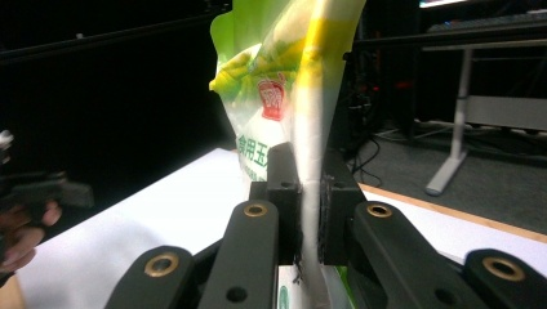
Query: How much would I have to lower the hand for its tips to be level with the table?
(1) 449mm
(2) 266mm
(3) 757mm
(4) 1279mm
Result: 2
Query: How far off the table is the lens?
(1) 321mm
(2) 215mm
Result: 1
